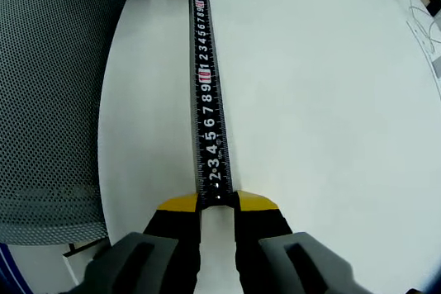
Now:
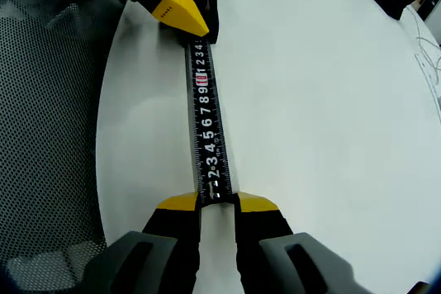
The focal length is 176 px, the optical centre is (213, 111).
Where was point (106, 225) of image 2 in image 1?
[103, 129]
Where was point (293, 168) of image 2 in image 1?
[276, 70]
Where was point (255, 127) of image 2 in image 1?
[242, 39]
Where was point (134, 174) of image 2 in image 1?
[137, 77]
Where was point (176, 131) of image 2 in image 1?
[177, 42]
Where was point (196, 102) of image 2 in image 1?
[195, 18]
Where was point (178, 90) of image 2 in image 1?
[182, 17]
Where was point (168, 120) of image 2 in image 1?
[172, 36]
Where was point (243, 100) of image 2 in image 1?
[232, 22]
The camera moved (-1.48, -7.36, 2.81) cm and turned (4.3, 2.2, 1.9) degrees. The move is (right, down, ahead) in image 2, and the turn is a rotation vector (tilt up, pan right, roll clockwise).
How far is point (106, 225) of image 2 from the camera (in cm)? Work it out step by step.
Same point in image 1: (103, 129)
Lens distortion: too large to triangulate
Estimated depth ≈ 11.5 cm
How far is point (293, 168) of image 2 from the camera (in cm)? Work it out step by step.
Same point in image 1: (276, 70)
Lens distortion: too large to triangulate
Estimated depth ≈ 12.7 cm
